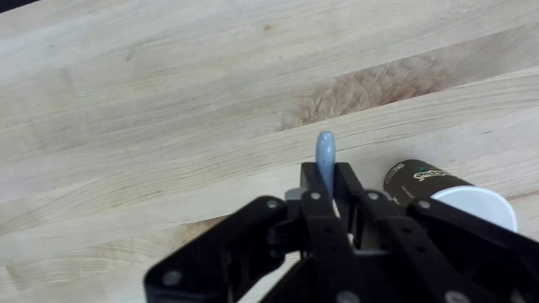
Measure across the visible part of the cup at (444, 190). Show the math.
Real span ≈ 12.3 cm
Edge pixels: (385, 178), (510, 205)
Span in the image = √((510 − 385)² + (205 − 178)²) = 128 px
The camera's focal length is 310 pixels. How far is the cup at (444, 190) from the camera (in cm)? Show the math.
Depth = focal length × real span ÷ span in the image = 310 × 12.3 ÷ 128 = 29.8 cm
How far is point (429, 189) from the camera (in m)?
0.268
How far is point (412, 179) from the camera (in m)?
0.302
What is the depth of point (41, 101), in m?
0.345
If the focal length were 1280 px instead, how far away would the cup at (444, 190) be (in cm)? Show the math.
Depth = focal length × real span ÷ span in the image = 1280 × 12.3 ÷ 128 = 123.0 cm
